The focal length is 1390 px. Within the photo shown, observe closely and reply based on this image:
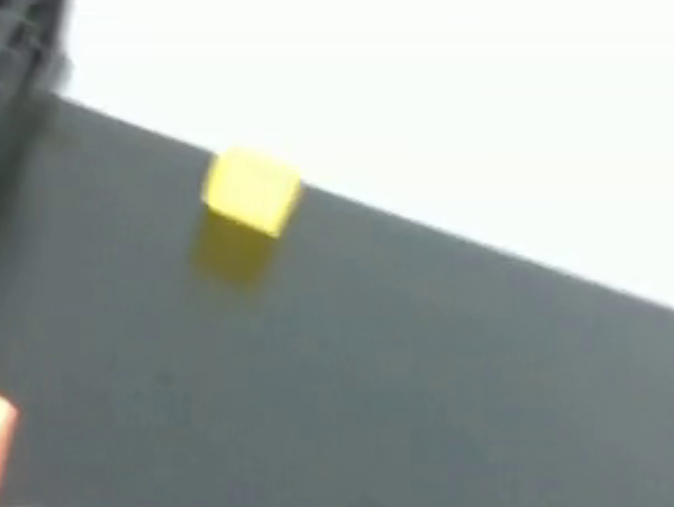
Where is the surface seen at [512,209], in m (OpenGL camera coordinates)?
(0.089, 0.022, -0.713)

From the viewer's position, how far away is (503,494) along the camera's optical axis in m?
0.55

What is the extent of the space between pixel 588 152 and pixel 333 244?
0.14 meters

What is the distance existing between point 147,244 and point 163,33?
12.7cm

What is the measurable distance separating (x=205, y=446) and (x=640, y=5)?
29.8cm

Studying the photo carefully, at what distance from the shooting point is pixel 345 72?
0.68m

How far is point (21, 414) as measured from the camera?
0.49 m

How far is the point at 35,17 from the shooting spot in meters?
0.66

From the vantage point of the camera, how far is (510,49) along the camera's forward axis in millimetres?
671

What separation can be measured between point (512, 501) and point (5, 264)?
225 millimetres

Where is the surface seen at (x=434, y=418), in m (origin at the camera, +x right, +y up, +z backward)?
(0.041, -0.069, -0.578)

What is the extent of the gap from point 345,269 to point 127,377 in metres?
0.14

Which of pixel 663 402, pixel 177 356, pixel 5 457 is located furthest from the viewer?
pixel 663 402

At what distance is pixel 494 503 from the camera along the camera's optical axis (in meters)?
0.55

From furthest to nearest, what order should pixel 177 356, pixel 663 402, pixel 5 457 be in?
pixel 663 402, pixel 177 356, pixel 5 457

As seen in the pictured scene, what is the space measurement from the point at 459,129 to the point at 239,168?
0.12 m

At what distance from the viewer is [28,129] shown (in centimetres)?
63.7

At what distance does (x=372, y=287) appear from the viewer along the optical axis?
0.64 meters

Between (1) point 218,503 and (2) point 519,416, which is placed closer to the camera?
(1) point 218,503

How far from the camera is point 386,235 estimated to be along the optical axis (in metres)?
0.68

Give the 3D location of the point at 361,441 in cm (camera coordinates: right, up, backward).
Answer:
(1.0, -7.5, -54.9)

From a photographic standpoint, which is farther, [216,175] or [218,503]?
[216,175]

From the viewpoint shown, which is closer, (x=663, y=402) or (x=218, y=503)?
(x=218, y=503)
